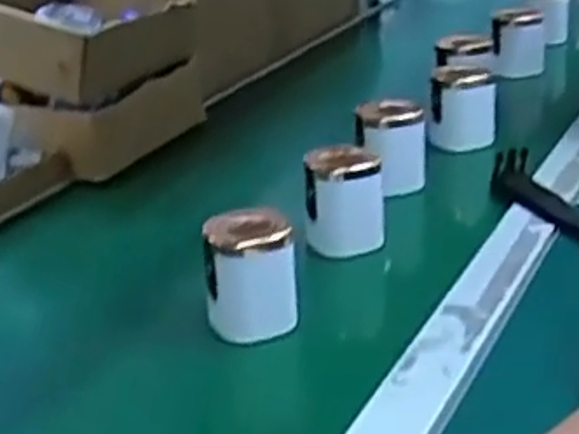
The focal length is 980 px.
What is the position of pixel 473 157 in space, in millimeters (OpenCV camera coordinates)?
(177, -59, 982)

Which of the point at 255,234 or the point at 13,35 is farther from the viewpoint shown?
the point at 13,35

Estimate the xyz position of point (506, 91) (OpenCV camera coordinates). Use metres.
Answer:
(0.254, -0.150, 1.192)

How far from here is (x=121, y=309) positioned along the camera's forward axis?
2.880 feet

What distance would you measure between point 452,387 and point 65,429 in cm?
36.7

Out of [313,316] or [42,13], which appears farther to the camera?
[42,13]

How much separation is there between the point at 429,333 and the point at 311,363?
0.696ft

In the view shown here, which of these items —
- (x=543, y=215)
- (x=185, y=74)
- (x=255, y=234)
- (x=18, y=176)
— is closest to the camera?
(x=255, y=234)

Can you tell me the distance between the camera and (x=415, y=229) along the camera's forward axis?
2.966ft

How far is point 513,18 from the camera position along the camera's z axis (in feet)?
3.928

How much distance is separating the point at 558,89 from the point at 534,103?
0.531ft

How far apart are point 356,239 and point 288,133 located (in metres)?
0.405

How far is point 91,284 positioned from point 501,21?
59.5 cm

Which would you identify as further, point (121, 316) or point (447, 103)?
point (447, 103)

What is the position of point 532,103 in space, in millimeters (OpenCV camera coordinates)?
(293, -139, 1231)

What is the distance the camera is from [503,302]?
679mm

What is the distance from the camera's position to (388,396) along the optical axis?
1.905 ft

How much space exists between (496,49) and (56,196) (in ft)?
1.766

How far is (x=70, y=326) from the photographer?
0.841 metres

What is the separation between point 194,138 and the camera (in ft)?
3.439

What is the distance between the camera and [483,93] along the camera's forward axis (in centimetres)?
95.7

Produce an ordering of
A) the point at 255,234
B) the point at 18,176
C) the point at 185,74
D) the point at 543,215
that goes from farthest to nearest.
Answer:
the point at 185,74, the point at 18,176, the point at 543,215, the point at 255,234

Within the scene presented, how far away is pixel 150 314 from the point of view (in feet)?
2.916
